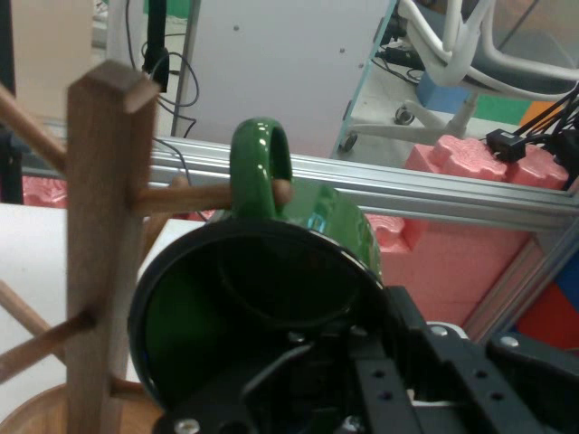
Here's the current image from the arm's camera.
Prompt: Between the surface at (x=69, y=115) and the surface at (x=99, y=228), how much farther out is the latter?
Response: 0.027m

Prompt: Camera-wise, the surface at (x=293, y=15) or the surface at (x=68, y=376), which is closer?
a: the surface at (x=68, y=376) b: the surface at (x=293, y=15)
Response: a: the surface at (x=68, y=376)

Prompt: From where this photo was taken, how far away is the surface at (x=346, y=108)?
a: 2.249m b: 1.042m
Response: b: 1.042m

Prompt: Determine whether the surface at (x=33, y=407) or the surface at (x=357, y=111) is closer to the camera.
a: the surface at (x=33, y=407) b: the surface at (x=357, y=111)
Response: a: the surface at (x=33, y=407)

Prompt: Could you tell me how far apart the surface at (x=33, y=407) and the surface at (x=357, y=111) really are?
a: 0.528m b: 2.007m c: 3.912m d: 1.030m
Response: b: 2.007m

